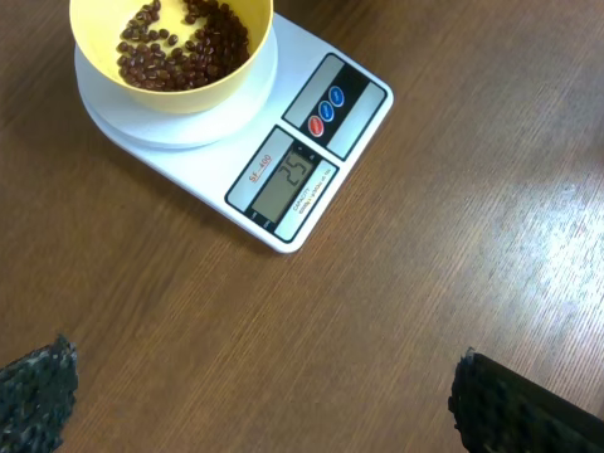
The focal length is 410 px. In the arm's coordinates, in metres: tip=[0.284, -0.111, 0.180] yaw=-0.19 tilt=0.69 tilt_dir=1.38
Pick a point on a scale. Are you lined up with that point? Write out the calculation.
Scale: at (261, 155)
Going straight down, the gripper lands at: (269, 341)
Offset right in the image: about -0.007 m
Offset up in the image: about 0.127 m
Image right, in the arm's axes = (cos(yaw), sin(yaw)) = (cos(-0.19), sin(-0.19)) = (0.982, -0.189)
Image up, in the arm's axes = (-sin(yaw), cos(yaw)) = (0.189, 0.982)
Move = offset right * image right + offset up * image up = -0.007 * (0.982, -0.189) + 0.127 * (0.189, 0.982) = (0.017, 0.126) m
New position = tip + move = (0.284, -0.111) + (0.017, 0.126) = (0.301, 0.015) m
Length of the move = sqrt(0.017^2 + 0.126^2) = 0.127 m
Lined up (within 0.02 m)? 0.127 >= 0.02, so no
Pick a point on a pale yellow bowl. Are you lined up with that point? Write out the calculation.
Pale yellow bowl: at (98, 45)
Going straight down, the gripper lands at: (269, 341)
Offset right in the image: about -0.105 m
Offset up in the image: about 0.176 m
Image right, in the arm's axes = (cos(yaw), sin(yaw)) = (cos(-0.19), sin(-0.19)) = (0.982, -0.189)
Image up, in the arm's axes = (-sin(yaw), cos(yaw)) = (0.189, 0.982)
Move = offset right * image right + offset up * image up = -0.105 * (0.982, -0.189) + 0.176 * (0.189, 0.982) = (-0.070, 0.193) m
New position = tip + move = (0.284, -0.111) + (-0.070, 0.193) = (0.214, 0.082) m
Length of the move = sqrt((-0.070)^2 + 0.193^2) = 0.205 m
Lined up (within 0.02 m)? 0.205 >= 0.02, so no
